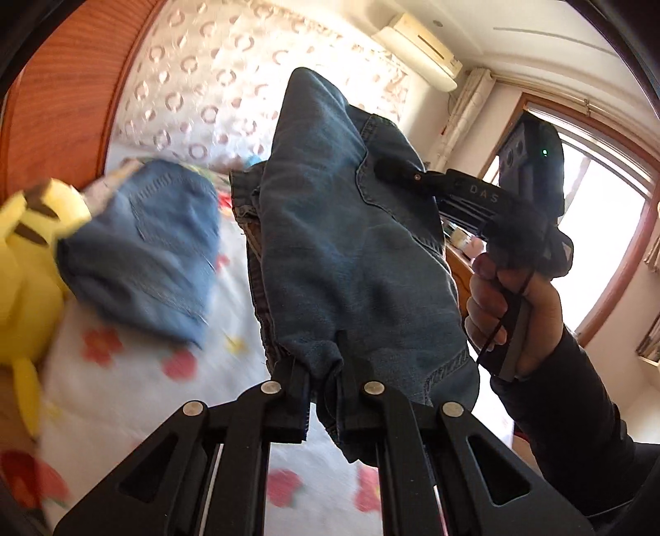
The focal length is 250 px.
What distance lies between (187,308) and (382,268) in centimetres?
16.4

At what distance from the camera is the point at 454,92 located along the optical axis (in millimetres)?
1693

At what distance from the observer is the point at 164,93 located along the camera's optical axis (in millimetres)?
1187

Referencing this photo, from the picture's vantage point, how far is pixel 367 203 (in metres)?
0.152

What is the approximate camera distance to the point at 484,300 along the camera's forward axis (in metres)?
0.160

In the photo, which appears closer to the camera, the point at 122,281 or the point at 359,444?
the point at 359,444

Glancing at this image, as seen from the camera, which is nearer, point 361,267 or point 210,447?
point 210,447

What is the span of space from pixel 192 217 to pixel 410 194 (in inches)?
9.65

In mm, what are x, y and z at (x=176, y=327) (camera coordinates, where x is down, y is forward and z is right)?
(41, 180, -120)

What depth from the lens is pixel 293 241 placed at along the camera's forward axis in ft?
0.360

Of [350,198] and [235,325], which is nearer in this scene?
[350,198]

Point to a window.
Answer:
(598, 231)

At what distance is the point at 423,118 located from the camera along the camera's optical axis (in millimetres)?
1898

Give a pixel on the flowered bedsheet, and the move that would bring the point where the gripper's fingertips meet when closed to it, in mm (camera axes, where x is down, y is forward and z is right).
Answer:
(124, 392), offset (54, 7, -154)

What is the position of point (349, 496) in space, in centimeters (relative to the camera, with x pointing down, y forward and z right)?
(18.3, 15.4, 2.1)

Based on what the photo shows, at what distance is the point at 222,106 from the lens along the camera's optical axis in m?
1.433

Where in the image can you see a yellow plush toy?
[25,264]

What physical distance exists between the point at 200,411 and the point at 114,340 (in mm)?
173

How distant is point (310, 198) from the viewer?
12.4 centimetres

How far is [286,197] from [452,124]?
2394 millimetres
